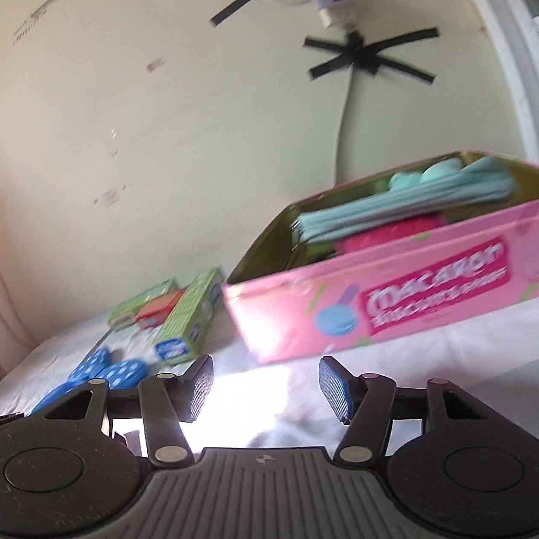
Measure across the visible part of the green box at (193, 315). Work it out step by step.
Real span ≈ 4.7 cm
Endpoints: (174, 308), (211, 322)
Span in pixels = √((211 - 174)² + (322 - 308)²) = 40 px
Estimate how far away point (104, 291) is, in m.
0.625
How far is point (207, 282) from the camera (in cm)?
40.8
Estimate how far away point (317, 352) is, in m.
0.223
